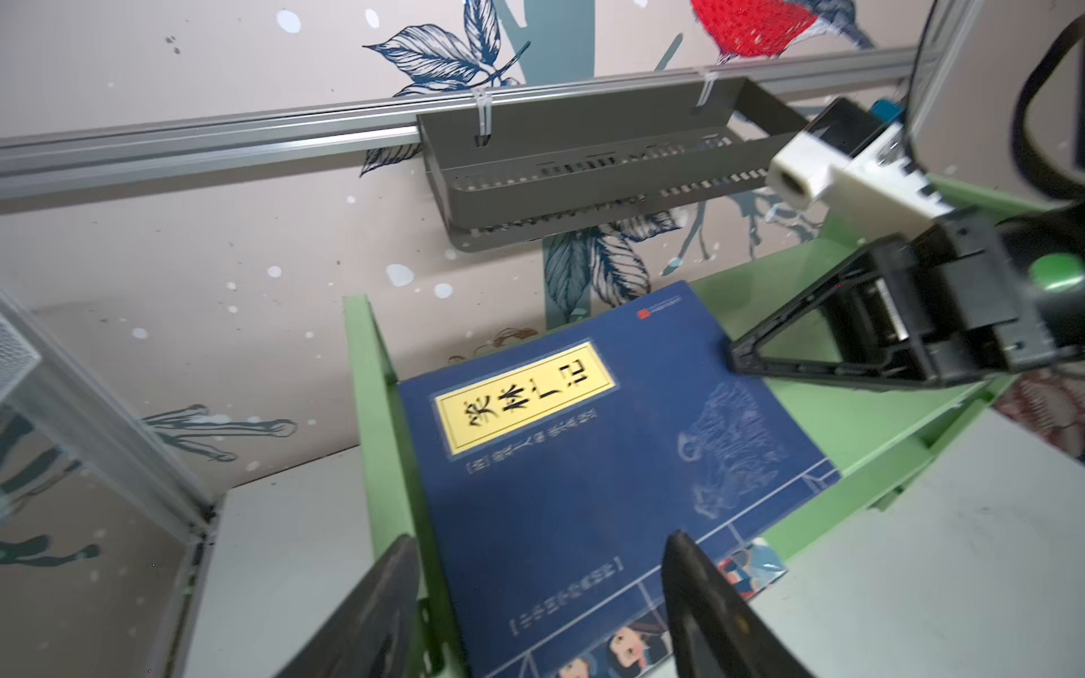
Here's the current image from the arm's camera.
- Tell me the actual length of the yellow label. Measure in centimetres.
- 9.2 cm
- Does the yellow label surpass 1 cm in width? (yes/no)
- yes
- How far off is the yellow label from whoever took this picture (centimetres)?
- 19.8 cm
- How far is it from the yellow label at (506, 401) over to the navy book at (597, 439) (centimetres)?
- 4.9 cm
